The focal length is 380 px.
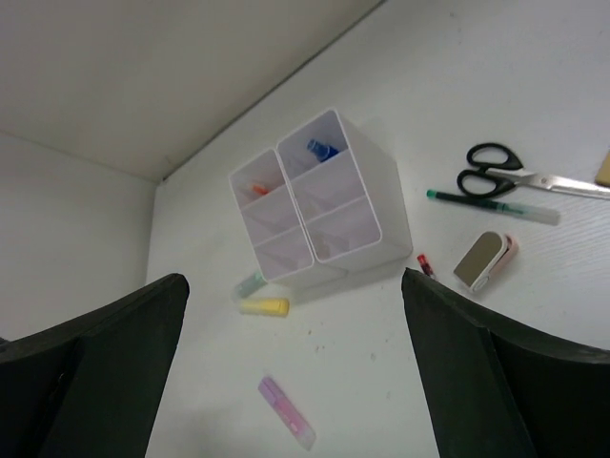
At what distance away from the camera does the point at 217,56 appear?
71.2cm

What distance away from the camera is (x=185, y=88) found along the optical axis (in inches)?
30.50

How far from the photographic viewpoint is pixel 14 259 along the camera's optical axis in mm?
784

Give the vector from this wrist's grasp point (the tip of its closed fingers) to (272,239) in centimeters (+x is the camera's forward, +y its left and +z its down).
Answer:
(34.6, 4.0, -0.8)

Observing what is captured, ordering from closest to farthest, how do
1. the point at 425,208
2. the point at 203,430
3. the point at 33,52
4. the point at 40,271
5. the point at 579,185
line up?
the point at 579,185, the point at 425,208, the point at 203,430, the point at 33,52, the point at 40,271

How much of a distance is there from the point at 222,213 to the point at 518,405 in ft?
2.412

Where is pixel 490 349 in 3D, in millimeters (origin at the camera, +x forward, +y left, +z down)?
(78, -38, 25)

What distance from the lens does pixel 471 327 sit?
88mm

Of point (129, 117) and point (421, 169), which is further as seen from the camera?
point (129, 117)

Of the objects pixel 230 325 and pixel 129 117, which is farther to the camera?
pixel 129 117

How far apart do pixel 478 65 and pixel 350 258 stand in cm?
28.6

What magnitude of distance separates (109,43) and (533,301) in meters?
0.763

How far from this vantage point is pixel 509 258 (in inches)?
14.62

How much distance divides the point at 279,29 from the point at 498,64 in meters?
0.391

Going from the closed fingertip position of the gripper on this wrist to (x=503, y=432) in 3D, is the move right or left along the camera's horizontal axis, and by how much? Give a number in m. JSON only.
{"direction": "right", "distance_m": 0.044}

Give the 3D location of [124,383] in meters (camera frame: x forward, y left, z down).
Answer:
(0.099, 0.048, 0.040)

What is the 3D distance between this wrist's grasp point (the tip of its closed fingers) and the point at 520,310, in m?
0.302

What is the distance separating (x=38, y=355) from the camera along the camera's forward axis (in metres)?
0.070

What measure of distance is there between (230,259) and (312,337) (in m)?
0.256

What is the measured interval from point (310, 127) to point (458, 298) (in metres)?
0.365

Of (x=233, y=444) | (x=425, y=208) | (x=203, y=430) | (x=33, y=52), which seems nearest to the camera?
(x=425, y=208)

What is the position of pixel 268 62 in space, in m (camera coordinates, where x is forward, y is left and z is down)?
(0.734, 0.075, -0.331)

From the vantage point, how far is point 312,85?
0.682 m

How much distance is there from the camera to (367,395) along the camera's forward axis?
1.451ft

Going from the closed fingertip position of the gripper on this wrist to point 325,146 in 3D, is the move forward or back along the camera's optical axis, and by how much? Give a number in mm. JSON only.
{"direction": "forward", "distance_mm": 288}

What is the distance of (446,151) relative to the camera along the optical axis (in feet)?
1.507

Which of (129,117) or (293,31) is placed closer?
(293,31)
